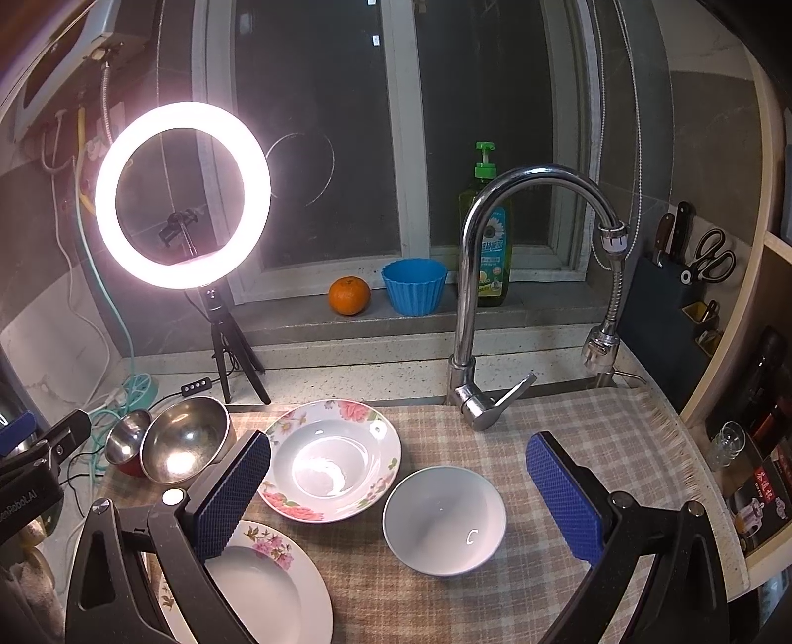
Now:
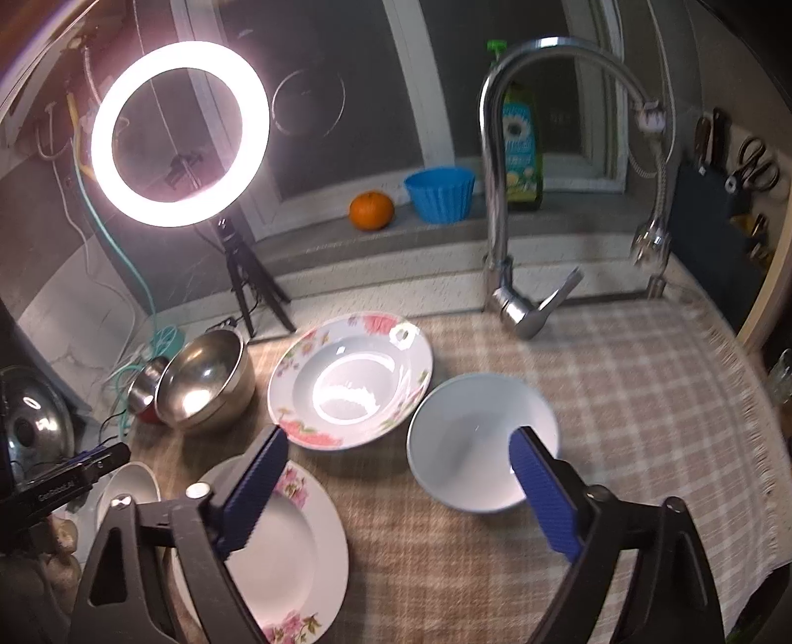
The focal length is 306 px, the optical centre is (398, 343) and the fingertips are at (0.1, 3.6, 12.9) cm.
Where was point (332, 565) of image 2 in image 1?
[317, 617]
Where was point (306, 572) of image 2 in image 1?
[291, 623]
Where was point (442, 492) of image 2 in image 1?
[409, 559]
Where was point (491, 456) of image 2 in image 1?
[448, 533]
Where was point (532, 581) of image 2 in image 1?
[488, 629]
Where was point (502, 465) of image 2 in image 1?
[458, 539]
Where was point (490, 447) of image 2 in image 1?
[447, 525]
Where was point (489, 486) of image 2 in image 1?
[448, 556]
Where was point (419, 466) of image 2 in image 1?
[392, 540]
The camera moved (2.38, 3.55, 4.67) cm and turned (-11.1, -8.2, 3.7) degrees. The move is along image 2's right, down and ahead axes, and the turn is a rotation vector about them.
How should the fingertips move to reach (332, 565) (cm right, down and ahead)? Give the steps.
In image 1: (317, 617)
Lens distortion: too large to triangulate
Estimated depth: about 18.7 cm
Right of the camera: about -5.1 cm
Down from the camera: about 17.2 cm
Offset = (right, down, depth) - fingertips = (-5.1, 17.2, 18.7) - (0.1, 3.6, 12.9) = (-5.2, 13.6, 5.8) cm
Between the fingers? no
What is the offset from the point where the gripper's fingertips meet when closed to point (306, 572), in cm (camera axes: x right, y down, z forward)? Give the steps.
In image 1: (291, 623)
Lens distortion: too large to triangulate
Estimated depth: about 19.8 cm
Right of the camera: about -7.8 cm
Down from the camera: about 19.4 cm
Offset = (right, down, depth) - fingertips = (-7.8, 19.4, 19.8) - (0.1, 3.6, 12.9) = (-7.9, 15.8, 6.9) cm
Between the fingers? no
